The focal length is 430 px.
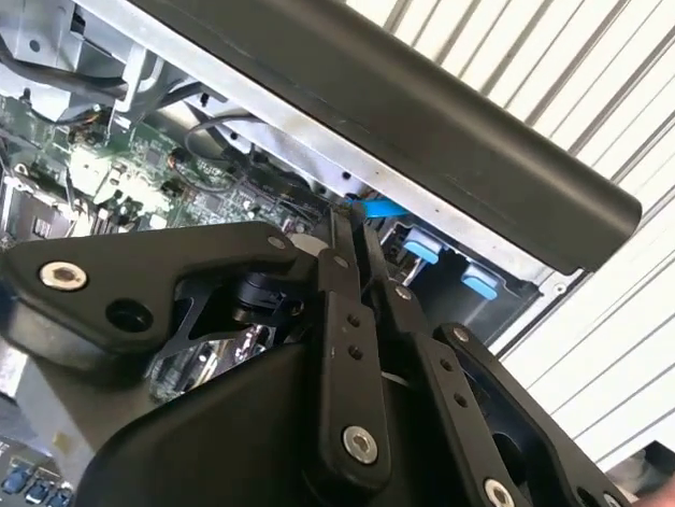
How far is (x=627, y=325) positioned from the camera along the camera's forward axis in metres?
0.361

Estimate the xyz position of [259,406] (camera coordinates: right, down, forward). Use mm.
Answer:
(-13, 26, 72)

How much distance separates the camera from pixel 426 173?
163mm

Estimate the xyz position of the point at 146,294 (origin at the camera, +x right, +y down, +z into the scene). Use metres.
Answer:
(-0.033, 0.007, 0.074)

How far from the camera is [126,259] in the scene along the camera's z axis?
0.259 ft

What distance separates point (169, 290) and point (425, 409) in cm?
5.5

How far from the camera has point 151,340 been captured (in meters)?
0.068

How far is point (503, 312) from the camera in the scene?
0.205m

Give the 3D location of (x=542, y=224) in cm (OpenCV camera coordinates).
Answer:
(7.9, -1.1, 16.4)

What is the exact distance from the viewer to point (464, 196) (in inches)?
6.46

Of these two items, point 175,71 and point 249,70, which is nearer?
point 249,70

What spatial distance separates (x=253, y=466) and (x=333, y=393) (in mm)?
17

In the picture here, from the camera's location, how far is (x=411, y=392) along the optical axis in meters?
0.092

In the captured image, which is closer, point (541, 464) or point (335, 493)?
point (335, 493)

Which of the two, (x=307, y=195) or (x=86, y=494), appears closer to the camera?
(x=86, y=494)

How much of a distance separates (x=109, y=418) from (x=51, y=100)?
0.256m

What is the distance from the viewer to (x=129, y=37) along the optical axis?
0.518ft

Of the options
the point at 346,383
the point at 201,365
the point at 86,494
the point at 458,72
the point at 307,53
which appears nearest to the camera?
the point at 86,494

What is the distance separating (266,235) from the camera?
0.111 metres

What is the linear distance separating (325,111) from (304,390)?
11.2 centimetres

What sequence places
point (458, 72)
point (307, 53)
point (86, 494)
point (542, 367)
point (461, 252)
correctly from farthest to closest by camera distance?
point (542, 367), point (458, 72), point (461, 252), point (307, 53), point (86, 494)

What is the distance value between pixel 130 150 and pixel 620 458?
55.1 cm

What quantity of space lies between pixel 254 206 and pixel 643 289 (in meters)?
0.323
